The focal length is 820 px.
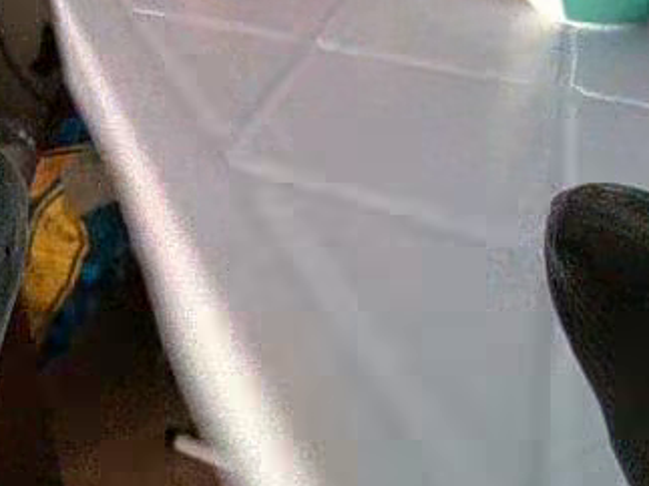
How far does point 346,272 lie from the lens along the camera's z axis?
232 millimetres

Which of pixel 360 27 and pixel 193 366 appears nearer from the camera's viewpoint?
pixel 193 366

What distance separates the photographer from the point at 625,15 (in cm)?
35.1

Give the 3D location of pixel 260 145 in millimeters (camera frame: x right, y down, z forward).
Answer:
(-23, -35, 286)

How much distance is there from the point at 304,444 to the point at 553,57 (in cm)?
22.9

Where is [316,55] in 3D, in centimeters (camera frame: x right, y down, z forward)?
(-0.4, -8.1, 34.8)

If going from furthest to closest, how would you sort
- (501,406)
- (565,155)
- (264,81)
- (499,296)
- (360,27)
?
(360,27)
(264,81)
(565,155)
(499,296)
(501,406)

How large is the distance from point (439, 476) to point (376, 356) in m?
0.037

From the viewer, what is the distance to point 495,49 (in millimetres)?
356

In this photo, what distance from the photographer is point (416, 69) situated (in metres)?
0.338

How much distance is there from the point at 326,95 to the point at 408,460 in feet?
0.567

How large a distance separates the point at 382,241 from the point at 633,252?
156 millimetres

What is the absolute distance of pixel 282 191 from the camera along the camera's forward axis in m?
0.263

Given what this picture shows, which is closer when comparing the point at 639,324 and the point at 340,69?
the point at 639,324

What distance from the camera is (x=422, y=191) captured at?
0.265 meters

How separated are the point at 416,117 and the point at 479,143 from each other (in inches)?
1.06

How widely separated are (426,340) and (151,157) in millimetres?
121

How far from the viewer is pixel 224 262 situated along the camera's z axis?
0.770 ft

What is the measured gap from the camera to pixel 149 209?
25.9 cm

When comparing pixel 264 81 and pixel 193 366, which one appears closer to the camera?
pixel 193 366

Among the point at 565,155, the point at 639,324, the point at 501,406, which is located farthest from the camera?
the point at 565,155

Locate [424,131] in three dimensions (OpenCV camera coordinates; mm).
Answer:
(36, -40, 296)

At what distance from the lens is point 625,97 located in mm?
323
